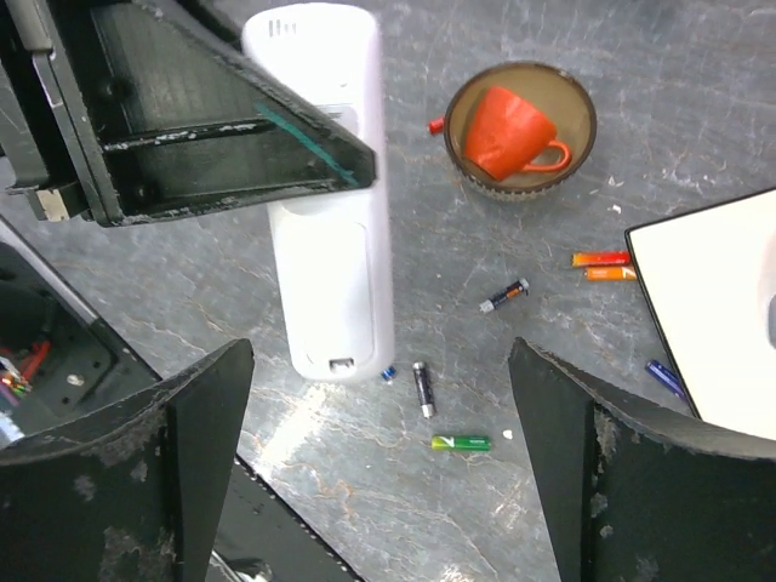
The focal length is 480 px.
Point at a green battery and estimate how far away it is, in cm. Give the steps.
Location: (440, 443)
Edge pixels: (432, 443), (490, 443)
Apparent size = 490 - 432 = 58 px
True size: about 4.3 cm
Distance from the camera = focal length * true size / apparent size = 480 * 4.3 / 58 = 35.6 cm
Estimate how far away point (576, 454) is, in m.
0.10
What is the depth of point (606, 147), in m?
0.40
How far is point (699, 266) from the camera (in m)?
0.35
